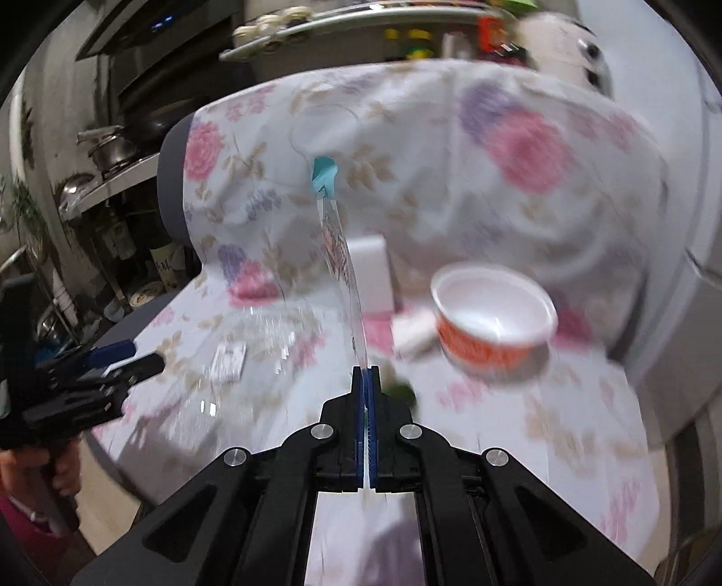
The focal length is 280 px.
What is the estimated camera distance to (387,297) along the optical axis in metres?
0.366

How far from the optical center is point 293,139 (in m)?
0.305

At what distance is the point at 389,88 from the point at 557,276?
0.319 meters

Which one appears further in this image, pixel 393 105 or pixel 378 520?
pixel 393 105

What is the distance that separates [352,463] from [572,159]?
36.9cm

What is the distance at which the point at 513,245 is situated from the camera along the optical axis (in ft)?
0.988

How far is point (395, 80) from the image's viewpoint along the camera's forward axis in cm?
25.9

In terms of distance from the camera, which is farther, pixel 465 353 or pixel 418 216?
pixel 418 216

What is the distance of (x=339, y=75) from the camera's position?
0.274 m

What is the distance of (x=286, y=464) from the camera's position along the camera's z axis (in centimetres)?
6.2

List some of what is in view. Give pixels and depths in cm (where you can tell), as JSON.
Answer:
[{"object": "empty bowl", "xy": [491, 310], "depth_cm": 33.2}, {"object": "clear wrapper", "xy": [342, 261]}]

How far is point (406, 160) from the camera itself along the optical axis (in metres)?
0.291

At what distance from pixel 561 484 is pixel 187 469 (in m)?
0.347

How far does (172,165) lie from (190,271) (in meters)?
0.232

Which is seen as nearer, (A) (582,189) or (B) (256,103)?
(A) (582,189)

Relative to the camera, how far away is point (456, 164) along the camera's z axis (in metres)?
0.280

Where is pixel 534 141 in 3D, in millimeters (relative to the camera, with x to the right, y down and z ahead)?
(201, -196, 239)

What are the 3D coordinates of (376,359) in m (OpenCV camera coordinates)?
(0.014, 0.059, 0.312)
